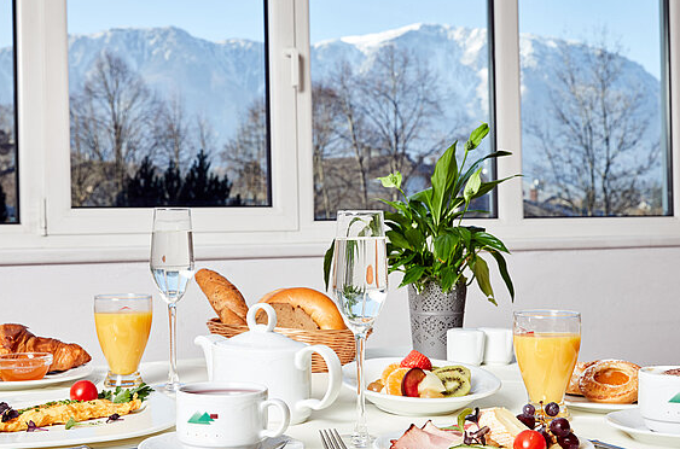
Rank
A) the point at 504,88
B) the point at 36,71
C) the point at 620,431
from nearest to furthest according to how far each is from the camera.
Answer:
the point at 620,431 → the point at 36,71 → the point at 504,88

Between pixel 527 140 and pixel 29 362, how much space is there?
2028mm

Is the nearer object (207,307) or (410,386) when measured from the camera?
(410,386)

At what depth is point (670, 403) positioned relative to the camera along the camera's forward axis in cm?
92

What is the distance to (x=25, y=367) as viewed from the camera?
4.44 ft

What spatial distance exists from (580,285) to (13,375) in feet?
6.47

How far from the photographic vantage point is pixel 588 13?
9.82 ft

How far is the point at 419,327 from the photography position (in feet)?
4.97

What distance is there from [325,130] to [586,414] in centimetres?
174

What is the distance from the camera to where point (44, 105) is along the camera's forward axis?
235 centimetres

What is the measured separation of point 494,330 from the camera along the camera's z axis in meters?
1.55

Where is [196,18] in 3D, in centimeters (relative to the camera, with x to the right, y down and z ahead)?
(-45, -65, 259)

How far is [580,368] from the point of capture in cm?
119

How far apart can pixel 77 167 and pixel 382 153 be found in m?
0.98

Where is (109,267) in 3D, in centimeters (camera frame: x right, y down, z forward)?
(-65, 12, 234)

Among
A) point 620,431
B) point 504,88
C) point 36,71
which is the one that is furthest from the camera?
point 504,88

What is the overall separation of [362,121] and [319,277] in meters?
0.57

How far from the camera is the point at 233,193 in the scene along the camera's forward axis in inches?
102

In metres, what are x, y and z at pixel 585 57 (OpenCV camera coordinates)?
(0.90, -0.62, 3.00)

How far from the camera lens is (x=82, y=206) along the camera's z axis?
8.00ft

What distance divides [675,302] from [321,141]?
1397 millimetres

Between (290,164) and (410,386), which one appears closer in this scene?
(410,386)

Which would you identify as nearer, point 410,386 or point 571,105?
point 410,386
